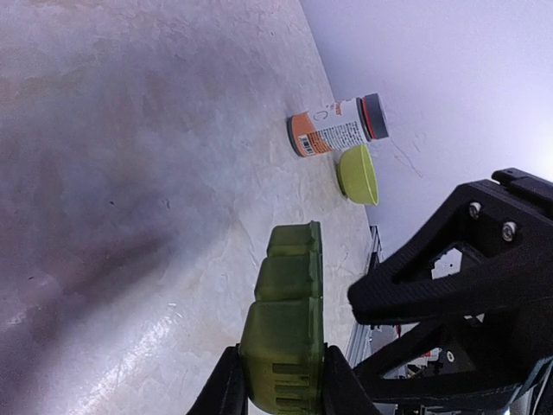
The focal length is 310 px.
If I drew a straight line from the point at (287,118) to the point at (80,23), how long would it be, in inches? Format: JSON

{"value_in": 10.2}

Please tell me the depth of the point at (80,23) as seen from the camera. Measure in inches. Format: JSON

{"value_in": 4.6}

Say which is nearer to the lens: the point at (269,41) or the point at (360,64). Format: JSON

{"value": "point at (269,41)"}

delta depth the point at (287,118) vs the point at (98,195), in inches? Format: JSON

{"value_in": 8.9}

